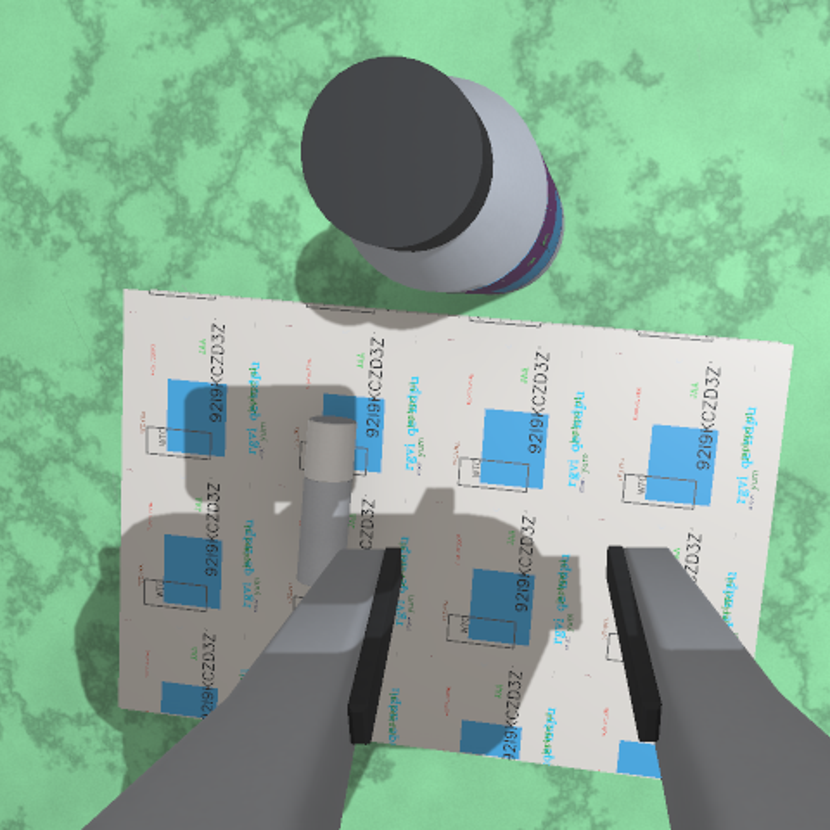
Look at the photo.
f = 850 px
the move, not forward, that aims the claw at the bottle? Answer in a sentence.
It needs 1 cm to the left and 4 cm up.
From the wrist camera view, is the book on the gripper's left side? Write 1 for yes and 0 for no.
1
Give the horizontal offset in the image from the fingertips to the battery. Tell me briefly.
Probably 5 cm to the left.
